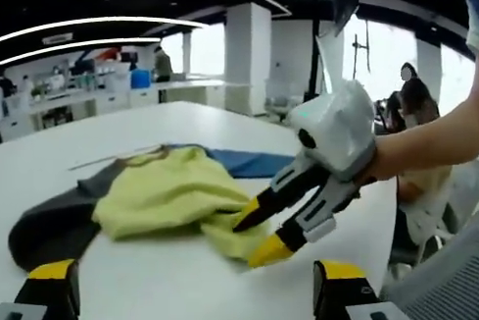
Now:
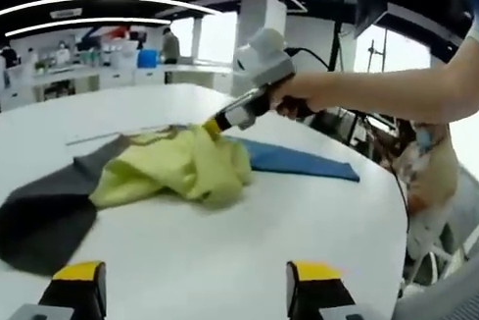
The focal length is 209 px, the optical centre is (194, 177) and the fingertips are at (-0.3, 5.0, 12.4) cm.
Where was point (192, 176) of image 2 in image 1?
[186, 192]
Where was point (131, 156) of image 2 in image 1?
[128, 177]
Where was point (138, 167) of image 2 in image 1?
[135, 188]
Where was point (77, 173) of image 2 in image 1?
[81, 195]
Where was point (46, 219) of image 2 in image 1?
[57, 235]
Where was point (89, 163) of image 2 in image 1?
[91, 185]
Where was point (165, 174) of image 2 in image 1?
[159, 193]
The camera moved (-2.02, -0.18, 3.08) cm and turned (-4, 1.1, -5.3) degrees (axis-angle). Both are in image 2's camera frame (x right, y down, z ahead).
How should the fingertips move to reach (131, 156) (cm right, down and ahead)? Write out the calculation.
Match in image 1: (128, 177)
Lens distortion: small
With the camera's turn undone = (128, 177) rotated by (4, -1.1, 5.3) degrees = (124, 156)
Parallax in x = 124 - 131 = -7 px, too small to triangulate
Depth ≈ 34.1 cm
Right of the camera ≈ -10.7 cm
Down from the camera ≈ -3.5 cm
From the fingertips = (right, down, depth) - fingertips = (-10.7, -3.5, 34.1) - (-0.3, 5.0, 12.4) = (-10.4, -8.5, 21.7) cm
If I closed now, would that point be between the fingertips? no
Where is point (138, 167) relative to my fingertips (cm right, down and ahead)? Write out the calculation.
Match in image 1: (135, 188)
Lens distortion: small
With the camera's turn undone = (135, 188) rotated by (4, -1.1, 5.3) degrees = (131, 168)
Parallax in x = 131 - 138 = -7 px, too small to triangulate
Depth ≈ 25.4 cm
Right of the camera ≈ -7.0 cm
Down from the camera ≈ -1.2 cm
From the fingertips = (right, down, depth) - fingertips = (-7.0, -1.2, 25.4) - (-0.3, 5.0, 12.4) = (-6.7, -6.2, 13.0) cm
If I closed now, would that point be between the fingertips? no
